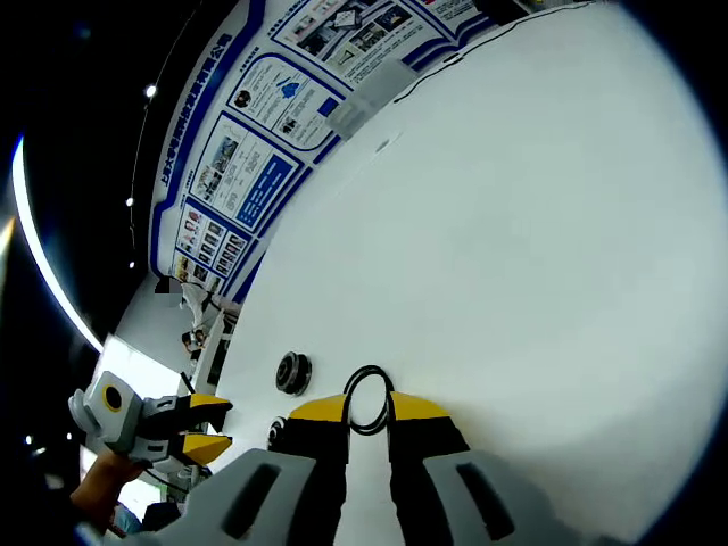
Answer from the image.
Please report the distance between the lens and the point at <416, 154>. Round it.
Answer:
28 cm
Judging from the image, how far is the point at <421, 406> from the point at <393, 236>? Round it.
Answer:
16 cm
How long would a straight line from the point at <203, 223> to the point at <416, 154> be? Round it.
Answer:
315 cm
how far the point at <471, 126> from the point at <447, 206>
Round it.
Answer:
13 cm
